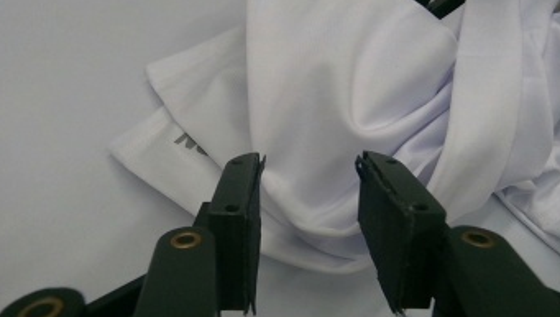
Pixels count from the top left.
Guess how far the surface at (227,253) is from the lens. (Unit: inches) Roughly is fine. Approximately 3 in
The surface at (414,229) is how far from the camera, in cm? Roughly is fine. Approximately 7 cm
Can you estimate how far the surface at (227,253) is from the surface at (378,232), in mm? Approximately 36 mm
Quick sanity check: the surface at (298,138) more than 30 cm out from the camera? No
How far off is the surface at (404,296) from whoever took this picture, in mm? Approximately 73 mm
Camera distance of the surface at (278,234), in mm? Approximately 127 mm
